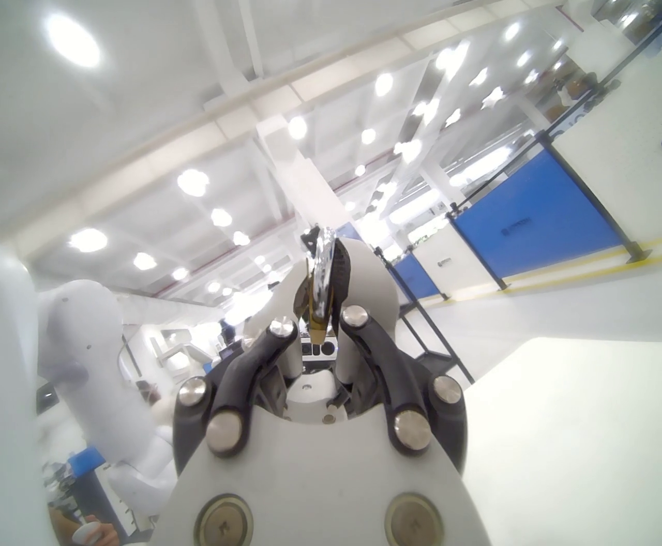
Quick one: depth of the spot at [551, 279]?

I'd say 2.35 m.

ok so the spot at [512, 399] and the spot at [424, 45], which one is further away from the camera in this shot

The spot at [424, 45] is deeper.

Based on this photo, what's the distance between the spot at [136, 17] and the spot at [126, 152]?

The distance is about 1.70 m.

